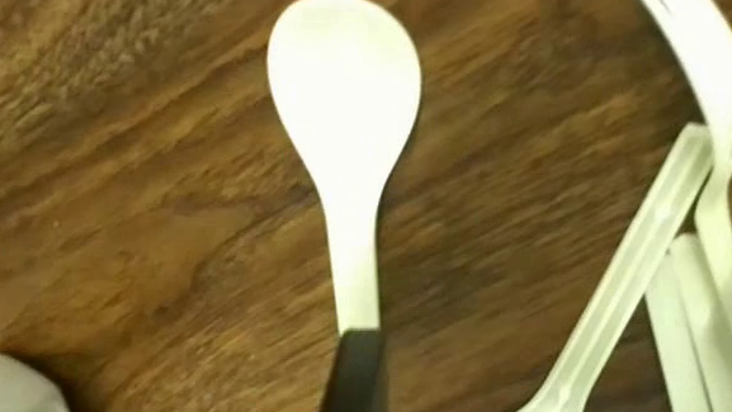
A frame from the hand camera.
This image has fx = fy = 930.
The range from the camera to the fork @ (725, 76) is 20.1 cm.
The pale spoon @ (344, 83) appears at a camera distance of 22.3 cm.
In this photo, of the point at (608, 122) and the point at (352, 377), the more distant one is the point at (608, 122).
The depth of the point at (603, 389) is 25.9 cm.
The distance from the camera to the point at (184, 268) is 27.0 cm.
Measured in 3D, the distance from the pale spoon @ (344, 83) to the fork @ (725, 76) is 8.7 cm.
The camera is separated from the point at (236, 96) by 24.3 cm.
